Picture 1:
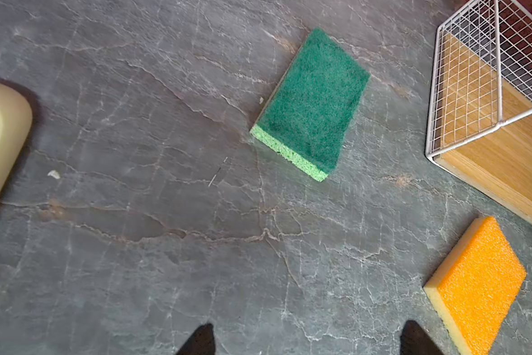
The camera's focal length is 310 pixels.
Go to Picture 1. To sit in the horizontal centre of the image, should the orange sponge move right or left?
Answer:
left
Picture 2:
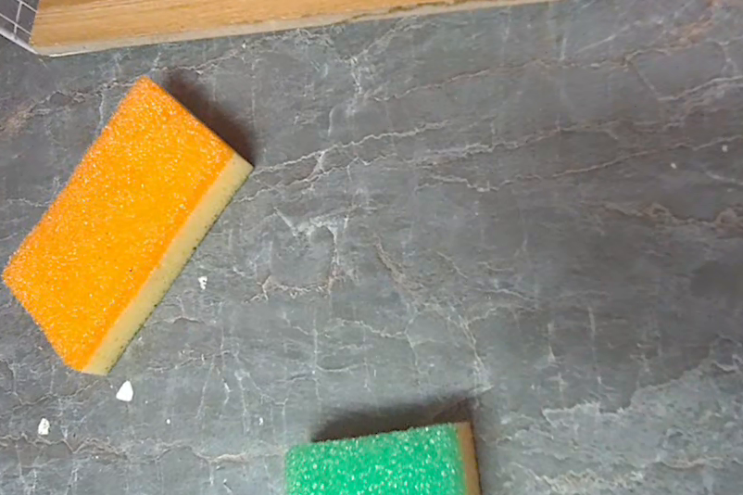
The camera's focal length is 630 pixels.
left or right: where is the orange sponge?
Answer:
left
